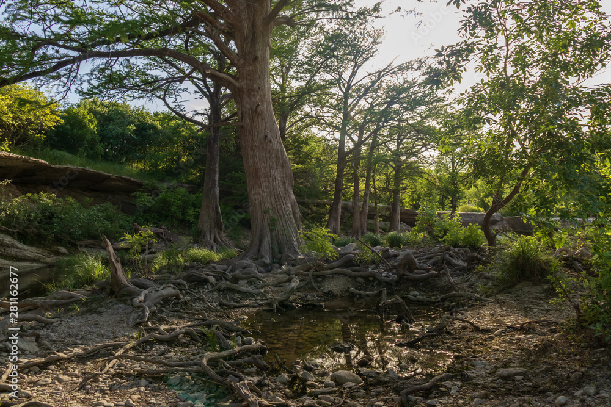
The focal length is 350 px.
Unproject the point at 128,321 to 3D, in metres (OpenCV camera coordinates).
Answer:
(-2.49, 1.66, 4.98)

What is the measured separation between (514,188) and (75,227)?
584 inches

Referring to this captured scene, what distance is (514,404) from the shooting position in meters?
2.74

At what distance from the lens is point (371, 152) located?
17.5 meters

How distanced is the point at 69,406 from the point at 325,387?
2183mm

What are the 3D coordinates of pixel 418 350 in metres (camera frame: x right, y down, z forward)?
(1.36, 1.77, 4.27)

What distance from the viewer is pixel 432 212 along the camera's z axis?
36.4 ft

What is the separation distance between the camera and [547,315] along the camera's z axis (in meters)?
4.82

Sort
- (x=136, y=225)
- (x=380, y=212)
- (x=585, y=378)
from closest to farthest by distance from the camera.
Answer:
(x=585, y=378) → (x=136, y=225) → (x=380, y=212)

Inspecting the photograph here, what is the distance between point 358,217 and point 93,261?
13.9m

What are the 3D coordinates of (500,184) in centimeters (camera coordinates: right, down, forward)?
(264, -26, 480)

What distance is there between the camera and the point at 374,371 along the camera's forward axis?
12.3 feet

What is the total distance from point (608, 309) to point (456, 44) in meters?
3.34

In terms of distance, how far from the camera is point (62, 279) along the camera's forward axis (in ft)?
23.1

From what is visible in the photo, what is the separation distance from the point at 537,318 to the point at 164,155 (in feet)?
70.9

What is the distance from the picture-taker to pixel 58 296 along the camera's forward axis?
557cm

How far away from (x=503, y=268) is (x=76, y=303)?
279 inches

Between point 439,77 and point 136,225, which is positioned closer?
point 439,77

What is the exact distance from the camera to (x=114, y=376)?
11.5 feet

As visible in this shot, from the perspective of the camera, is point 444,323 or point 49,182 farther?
point 49,182

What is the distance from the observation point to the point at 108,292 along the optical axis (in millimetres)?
5859

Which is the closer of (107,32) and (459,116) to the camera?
(459,116)

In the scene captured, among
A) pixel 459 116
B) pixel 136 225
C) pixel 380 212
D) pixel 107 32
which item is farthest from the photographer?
pixel 380 212
